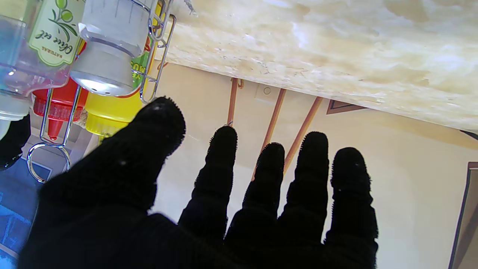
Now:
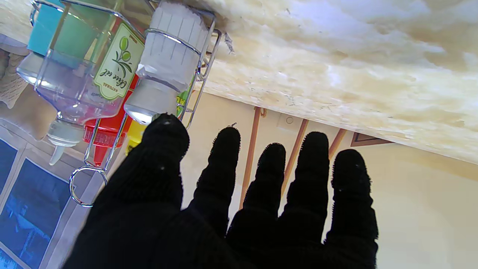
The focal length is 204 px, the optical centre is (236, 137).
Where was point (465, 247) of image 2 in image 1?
[428, 203]
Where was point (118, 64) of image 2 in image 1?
[57, 25]
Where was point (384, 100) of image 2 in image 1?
[352, 61]
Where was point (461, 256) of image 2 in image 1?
[425, 210]
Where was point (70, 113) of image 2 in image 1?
[8, 83]
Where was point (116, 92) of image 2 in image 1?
[61, 58]
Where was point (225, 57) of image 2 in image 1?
[188, 19]
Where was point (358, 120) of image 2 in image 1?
[331, 86]
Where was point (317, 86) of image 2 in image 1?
[286, 49]
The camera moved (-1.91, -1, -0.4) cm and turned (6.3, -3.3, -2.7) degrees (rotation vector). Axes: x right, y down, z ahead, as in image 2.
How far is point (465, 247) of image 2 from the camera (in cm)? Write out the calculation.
Same point in image 1: (428, 203)
Lens distortion: too large to triangulate
Depth ≈ 29.2 cm
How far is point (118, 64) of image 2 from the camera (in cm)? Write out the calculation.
Same point in image 1: (57, 25)
Lens distortion: small
With the camera's turn undone = (57, 25) rotated by (-6.3, 3.3, 2.7) degrees = (90, 50)
Disparity in x = 90 − 118 = -28 px
Pixels from centre = 90 − 236 = -146 px
Depth = (focal length × move right − pixels from centre × move ahead) / disparity = (204 × (-1.91) − (-146) × (-0.4)) / (-28) = (-389.64 − 58.4) / (-28) = -448.04 / (-28) = 16.0 cm
